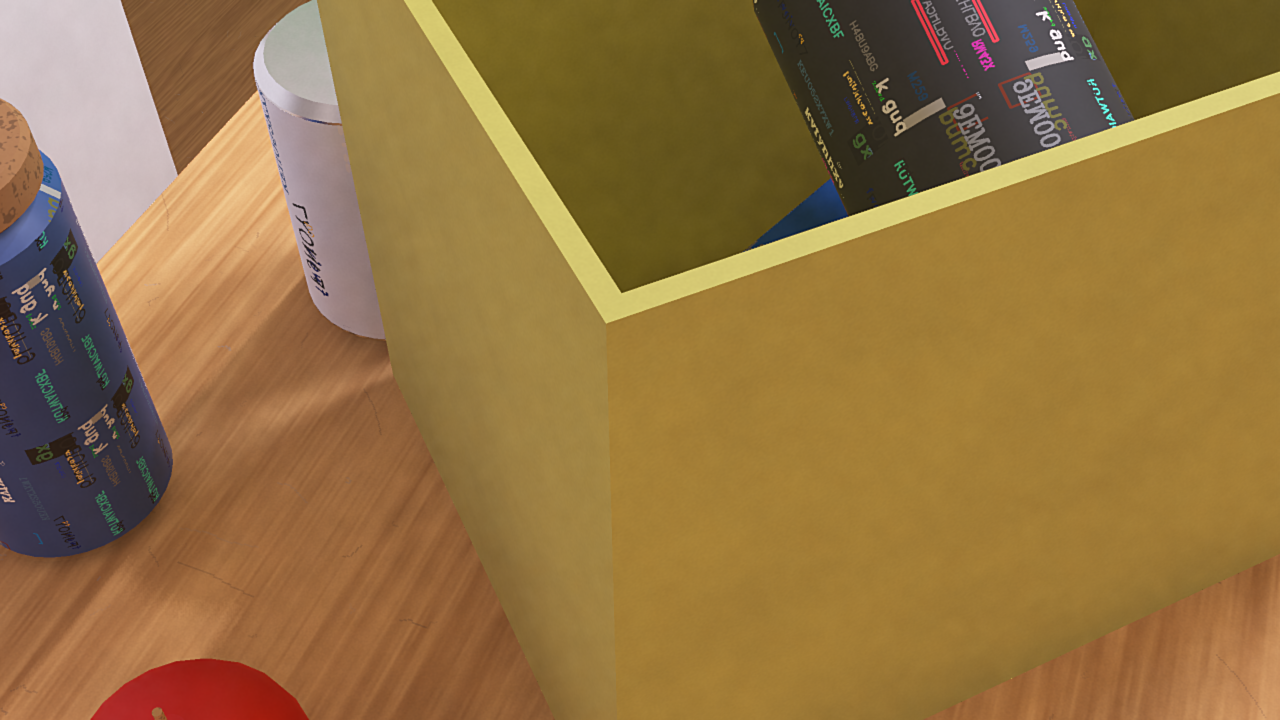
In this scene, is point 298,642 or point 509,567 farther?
point 298,642

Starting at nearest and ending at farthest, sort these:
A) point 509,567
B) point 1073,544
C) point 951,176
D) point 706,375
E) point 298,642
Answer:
point 706,375, point 951,176, point 1073,544, point 509,567, point 298,642

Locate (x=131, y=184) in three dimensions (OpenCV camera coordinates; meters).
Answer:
(-0.407, -0.140, 1.106)

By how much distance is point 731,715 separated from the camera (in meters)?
0.353

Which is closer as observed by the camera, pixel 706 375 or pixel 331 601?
pixel 706 375

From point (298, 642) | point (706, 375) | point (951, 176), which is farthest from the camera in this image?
point (298, 642)

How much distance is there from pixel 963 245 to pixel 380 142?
0.176 meters

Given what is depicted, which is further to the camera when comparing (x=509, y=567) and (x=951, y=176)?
(x=509, y=567)

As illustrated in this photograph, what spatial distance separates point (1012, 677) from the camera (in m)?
0.425

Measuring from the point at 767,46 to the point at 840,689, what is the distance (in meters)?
0.218

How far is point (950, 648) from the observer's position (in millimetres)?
387

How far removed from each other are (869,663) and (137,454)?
240 millimetres

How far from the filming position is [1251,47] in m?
0.470

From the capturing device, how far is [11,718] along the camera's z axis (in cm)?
41.7

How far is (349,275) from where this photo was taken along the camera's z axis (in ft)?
1.610

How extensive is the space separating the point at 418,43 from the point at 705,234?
0.816ft

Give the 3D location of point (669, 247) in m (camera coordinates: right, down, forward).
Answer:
(0.011, -0.042, 0.519)

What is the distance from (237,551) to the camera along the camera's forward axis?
457mm

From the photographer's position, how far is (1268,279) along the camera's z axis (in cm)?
31.6

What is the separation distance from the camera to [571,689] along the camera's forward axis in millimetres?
371

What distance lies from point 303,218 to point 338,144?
0.047 metres

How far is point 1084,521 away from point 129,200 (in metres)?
0.927

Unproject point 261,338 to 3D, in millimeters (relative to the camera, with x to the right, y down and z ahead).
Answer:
(-142, -8, 520)
